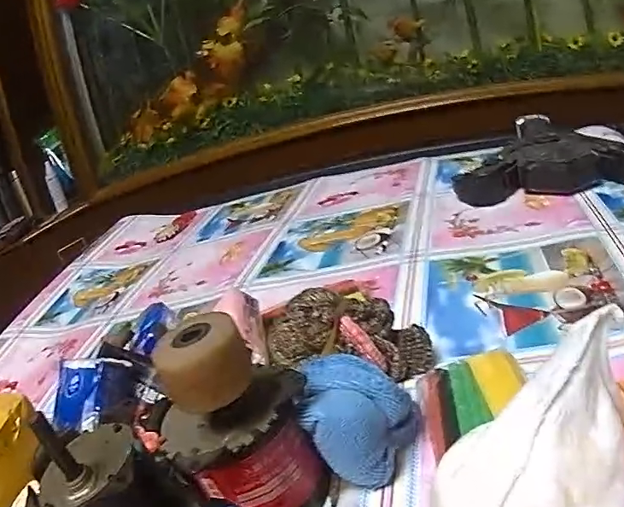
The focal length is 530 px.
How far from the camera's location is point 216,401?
0.18m

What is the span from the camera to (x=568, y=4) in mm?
1167

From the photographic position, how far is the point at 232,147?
1419mm

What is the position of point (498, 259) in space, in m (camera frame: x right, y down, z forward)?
(0.131, 0.002, 0.359)

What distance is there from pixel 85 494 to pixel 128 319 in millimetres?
313

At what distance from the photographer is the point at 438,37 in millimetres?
1283

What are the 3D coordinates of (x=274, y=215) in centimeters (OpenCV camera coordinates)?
(-4.5, -4.5, 61.9)

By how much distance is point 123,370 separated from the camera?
0.26 meters

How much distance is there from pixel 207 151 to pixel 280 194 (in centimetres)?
83.3

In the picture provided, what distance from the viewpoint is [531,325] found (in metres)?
0.27

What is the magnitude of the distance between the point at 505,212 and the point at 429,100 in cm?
89.9

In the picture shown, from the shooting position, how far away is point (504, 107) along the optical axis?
3.958 feet

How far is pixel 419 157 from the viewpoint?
673 millimetres

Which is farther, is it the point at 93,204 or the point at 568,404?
the point at 93,204

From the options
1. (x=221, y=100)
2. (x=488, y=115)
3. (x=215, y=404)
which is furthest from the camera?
(x=221, y=100)

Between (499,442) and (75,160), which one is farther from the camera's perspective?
(75,160)

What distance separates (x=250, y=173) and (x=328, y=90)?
300 mm

